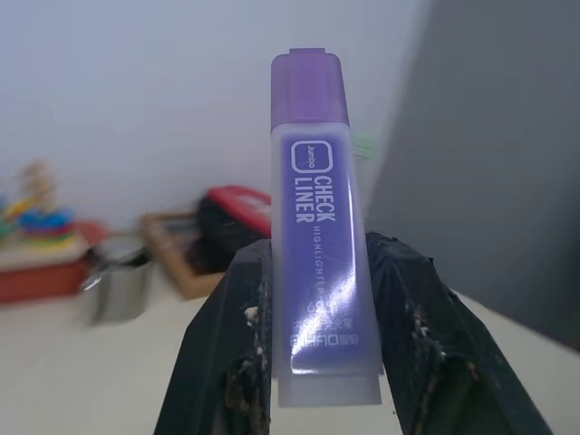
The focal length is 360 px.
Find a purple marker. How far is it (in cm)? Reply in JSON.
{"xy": [327, 352], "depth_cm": 8.1}
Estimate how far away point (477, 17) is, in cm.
82.5
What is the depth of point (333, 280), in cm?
8.7
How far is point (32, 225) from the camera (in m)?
0.444
